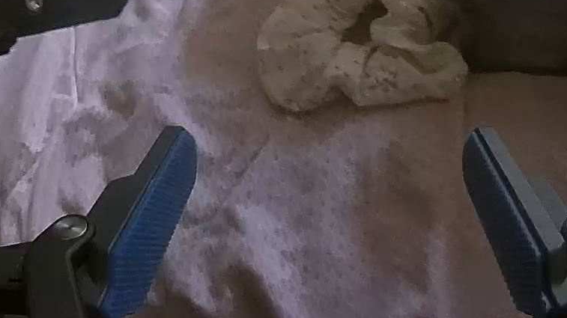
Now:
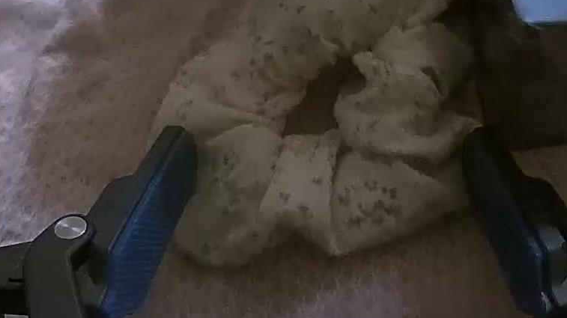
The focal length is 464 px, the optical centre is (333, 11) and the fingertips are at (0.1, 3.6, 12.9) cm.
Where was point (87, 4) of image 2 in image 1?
out of view
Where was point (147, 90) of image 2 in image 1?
[260, 16]
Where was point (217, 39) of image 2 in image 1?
out of view
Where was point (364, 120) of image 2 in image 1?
[382, 30]
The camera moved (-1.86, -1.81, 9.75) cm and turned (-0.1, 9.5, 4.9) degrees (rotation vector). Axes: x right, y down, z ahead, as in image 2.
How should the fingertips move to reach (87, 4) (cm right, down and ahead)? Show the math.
In image 1: out of view, so can't triangulate
Depth ≈ 15.8 cm
Right of the camera ≈ -9.3 cm
Down from the camera ≈ -0.3 cm
Offset = (right, down, depth) - fingertips = (-9.3, -0.3, 15.8) - (0.1, 3.6, 12.9) = (-9.4, -3.9, 2.9) cm
Between the fingers? no
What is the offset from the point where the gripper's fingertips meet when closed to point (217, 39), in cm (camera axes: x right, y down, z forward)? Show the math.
In image 1: out of view, so can't triangulate
Depth ≈ 14.8 cm
Right of the camera = (x - centre x) * depth / focal length = (217 - 333) * 14.8 / 464 = -3.7 cm
Down from the camera = (y - centre y) * depth / focal length = (39 - 11) * 14.8 / 464 = 0.9 cm
Offset = (right, down, depth) - fingertips = (-3.7, 0.9, 14.8) - (0.1, 3.6, 12.9) = (-3.8, -2.7, 1.9) cm
Between the fingers? no
